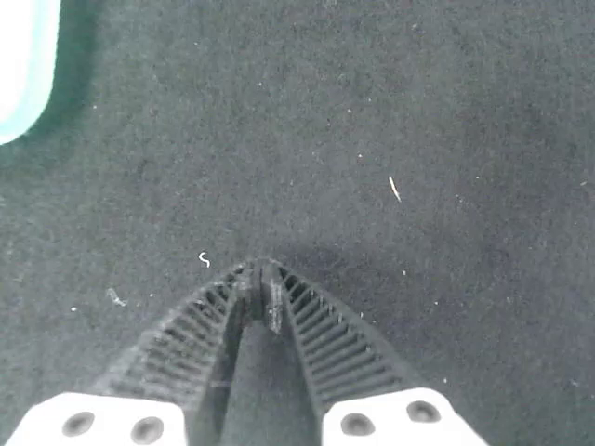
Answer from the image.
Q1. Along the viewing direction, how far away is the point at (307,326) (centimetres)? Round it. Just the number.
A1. 10

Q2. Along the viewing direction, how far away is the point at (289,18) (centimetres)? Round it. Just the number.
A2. 15

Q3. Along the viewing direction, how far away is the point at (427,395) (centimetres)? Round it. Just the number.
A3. 8

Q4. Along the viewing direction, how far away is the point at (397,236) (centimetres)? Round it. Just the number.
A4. 15

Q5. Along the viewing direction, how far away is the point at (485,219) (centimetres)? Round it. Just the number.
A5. 15

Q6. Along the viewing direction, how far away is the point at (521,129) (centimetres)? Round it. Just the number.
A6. 16

